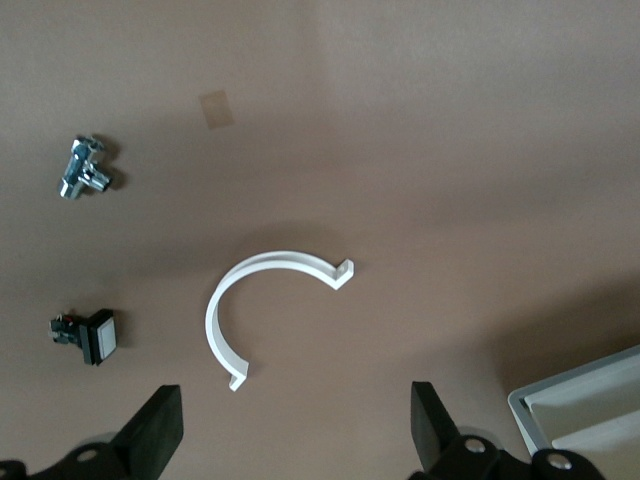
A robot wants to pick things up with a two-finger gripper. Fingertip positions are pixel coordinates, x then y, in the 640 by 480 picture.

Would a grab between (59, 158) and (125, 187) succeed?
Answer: Yes

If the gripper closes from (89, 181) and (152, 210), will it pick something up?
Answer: No

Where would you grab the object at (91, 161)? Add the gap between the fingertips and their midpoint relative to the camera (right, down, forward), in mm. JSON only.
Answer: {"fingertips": [[61, 158], [123, 187]], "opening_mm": 57, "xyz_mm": [-209, -65, 350]}

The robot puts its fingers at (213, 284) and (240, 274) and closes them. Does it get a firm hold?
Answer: No

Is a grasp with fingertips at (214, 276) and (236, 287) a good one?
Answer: Yes

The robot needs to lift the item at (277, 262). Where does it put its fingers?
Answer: [[214, 271], [238, 288]]

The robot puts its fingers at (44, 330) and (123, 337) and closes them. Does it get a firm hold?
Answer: Yes

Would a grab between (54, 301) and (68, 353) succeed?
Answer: Yes

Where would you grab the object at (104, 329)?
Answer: [[68, 354], [106, 300]]

